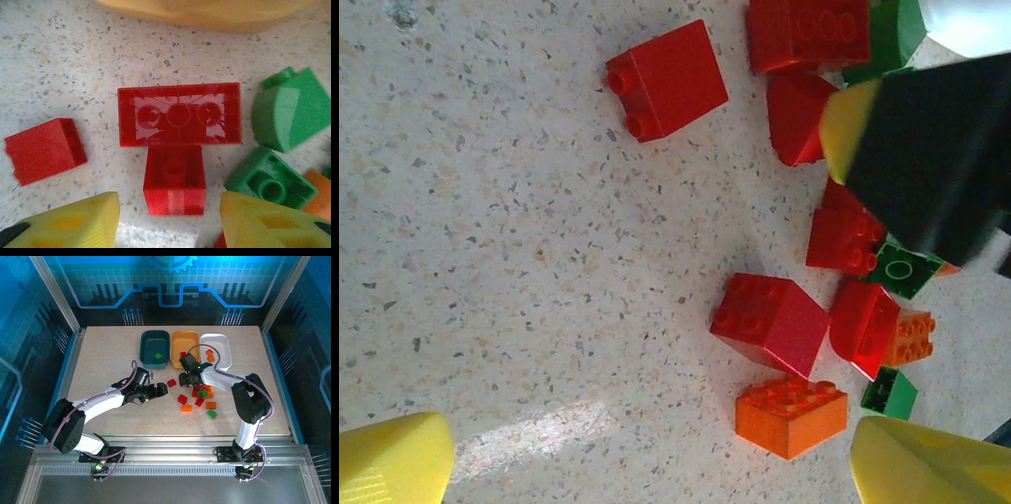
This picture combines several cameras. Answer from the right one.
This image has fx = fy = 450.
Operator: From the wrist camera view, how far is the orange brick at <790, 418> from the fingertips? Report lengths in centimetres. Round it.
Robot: About 13 centimetres from the orange brick at <790, 418>.
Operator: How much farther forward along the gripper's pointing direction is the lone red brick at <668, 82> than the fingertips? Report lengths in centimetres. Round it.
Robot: That'd be 11 centimetres.
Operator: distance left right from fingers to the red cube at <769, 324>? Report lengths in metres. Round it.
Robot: Should be 0.05 metres to the right.
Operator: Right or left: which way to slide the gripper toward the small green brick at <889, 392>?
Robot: I'd say right.
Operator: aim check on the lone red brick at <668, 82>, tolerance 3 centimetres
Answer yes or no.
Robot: no
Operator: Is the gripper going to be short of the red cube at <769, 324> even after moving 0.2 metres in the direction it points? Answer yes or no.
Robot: no
